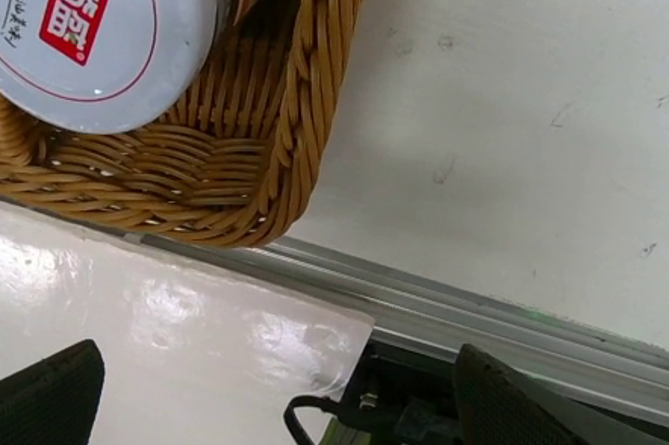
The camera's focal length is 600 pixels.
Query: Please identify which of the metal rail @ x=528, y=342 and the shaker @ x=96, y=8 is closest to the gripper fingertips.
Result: shaker
